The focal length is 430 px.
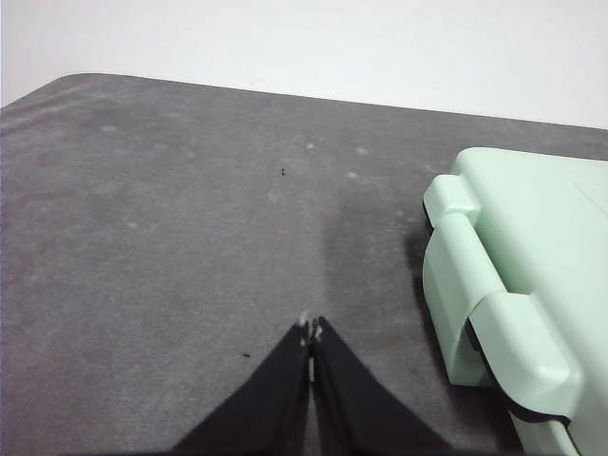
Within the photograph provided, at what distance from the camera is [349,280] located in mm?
318

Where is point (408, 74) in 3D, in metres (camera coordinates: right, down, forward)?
(0.150, -0.236, 0.663)

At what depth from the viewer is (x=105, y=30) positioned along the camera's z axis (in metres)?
0.638

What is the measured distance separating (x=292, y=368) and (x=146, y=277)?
0.235 m

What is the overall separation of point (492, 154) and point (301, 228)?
16.0 centimetres

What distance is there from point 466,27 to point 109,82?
529mm

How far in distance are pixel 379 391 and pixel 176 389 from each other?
0.588ft

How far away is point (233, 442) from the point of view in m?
0.068

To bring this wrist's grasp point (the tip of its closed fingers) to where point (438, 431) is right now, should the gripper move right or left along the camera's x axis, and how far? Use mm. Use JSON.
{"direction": "right", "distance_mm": 65}

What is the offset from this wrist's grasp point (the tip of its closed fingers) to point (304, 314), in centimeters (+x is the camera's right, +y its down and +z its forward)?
(-0.5, 2.7, 16.0)

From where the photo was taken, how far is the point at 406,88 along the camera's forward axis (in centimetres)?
67.5

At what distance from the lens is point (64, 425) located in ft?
0.679

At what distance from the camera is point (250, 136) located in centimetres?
52.5

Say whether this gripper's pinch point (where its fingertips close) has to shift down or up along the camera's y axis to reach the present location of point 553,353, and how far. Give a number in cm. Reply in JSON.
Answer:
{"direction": "down", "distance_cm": 2.0}

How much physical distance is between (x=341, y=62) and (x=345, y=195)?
12.41 inches

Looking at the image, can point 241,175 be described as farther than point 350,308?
Yes

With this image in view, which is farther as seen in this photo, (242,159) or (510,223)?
(242,159)

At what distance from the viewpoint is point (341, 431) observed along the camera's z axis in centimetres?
7.4

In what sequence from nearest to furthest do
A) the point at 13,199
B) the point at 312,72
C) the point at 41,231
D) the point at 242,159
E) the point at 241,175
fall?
the point at 41,231 → the point at 13,199 → the point at 241,175 → the point at 242,159 → the point at 312,72

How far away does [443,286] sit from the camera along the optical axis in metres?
0.251

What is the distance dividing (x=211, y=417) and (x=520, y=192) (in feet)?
0.820

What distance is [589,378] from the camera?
0.163m

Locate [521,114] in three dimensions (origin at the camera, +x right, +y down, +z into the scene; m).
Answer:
(0.338, -0.184, 0.700)

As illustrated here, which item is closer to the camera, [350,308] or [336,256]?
[350,308]

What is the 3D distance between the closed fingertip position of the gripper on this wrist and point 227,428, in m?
0.054

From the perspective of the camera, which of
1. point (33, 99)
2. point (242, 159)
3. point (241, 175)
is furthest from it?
point (33, 99)

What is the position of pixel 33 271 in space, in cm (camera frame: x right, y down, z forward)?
(-18.7, 2.9, 29.2)
